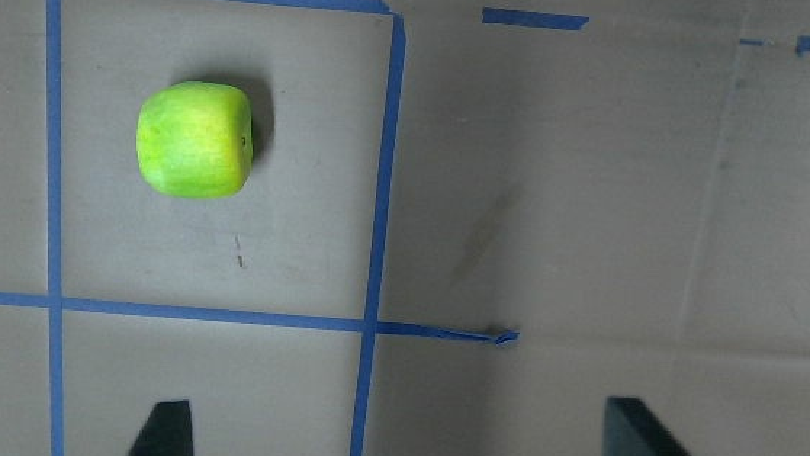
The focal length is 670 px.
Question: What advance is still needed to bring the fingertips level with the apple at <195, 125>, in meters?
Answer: approximately 0.260 m

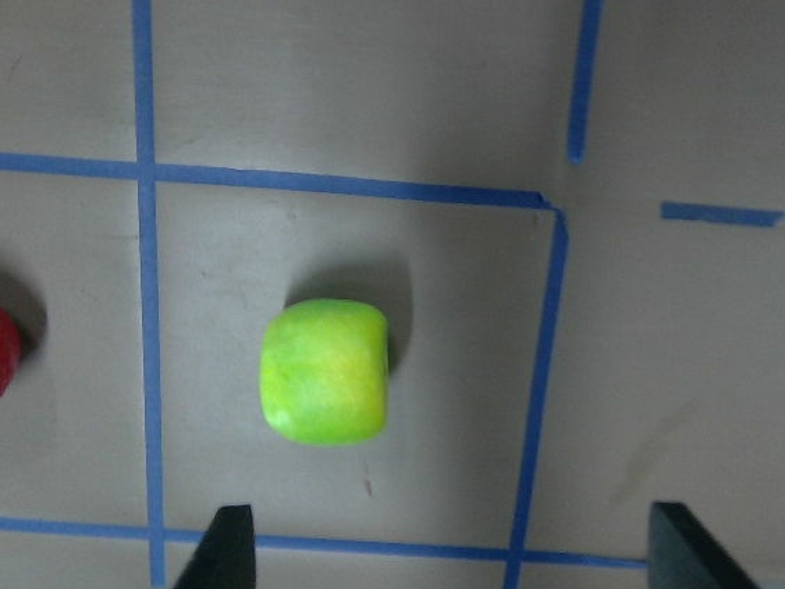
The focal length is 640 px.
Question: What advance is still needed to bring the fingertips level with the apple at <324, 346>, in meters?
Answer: approximately 0.168 m

